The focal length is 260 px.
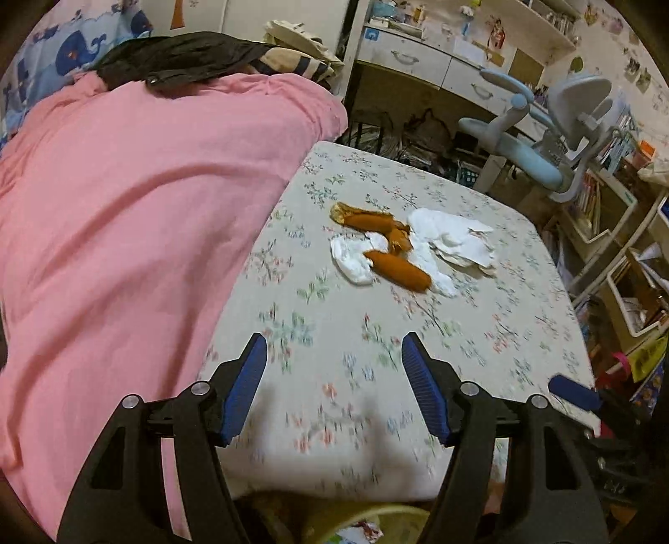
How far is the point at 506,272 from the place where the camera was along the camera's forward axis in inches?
12.26

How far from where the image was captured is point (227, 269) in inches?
8.39

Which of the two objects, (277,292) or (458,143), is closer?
(277,292)

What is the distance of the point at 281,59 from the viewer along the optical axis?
0.526 m

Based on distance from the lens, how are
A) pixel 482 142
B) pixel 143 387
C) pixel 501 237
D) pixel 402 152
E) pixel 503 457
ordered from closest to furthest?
pixel 143 387
pixel 503 457
pixel 501 237
pixel 482 142
pixel 402 152

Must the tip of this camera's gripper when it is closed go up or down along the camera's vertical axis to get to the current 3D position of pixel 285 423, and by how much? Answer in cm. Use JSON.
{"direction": "down", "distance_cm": 6.2}

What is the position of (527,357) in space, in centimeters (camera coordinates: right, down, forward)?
(22.0, 9.7, 21.8)

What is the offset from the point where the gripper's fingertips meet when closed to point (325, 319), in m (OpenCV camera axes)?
(-0.005, 0.003, 0.074)

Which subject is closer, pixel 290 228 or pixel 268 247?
pixel 268 247

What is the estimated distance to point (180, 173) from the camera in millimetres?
200

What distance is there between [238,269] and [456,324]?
0.699ft

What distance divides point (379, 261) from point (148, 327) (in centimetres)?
20.3

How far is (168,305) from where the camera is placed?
15.0 cm

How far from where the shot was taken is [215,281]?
19.9cm

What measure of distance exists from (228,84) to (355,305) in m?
0.554

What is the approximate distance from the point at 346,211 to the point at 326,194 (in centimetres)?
5.5

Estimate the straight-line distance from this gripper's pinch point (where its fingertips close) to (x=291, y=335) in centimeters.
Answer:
6.6

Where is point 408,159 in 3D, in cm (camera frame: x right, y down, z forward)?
(45.9, -68.0, 140.9)

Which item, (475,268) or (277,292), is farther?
(475,268)

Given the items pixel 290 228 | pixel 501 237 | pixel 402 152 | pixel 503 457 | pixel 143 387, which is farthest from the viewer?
pixel 402 152

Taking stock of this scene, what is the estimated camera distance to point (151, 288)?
0.470 ft

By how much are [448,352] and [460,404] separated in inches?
6.10

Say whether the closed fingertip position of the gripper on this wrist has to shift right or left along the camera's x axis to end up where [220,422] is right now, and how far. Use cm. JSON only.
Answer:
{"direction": "left", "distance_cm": 3.3}

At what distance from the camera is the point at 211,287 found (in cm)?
19.4

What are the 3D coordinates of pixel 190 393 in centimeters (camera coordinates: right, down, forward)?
(-4.7, 4.0, 6.8)

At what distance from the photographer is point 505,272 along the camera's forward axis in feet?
1.018

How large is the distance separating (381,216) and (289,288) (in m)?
0.135
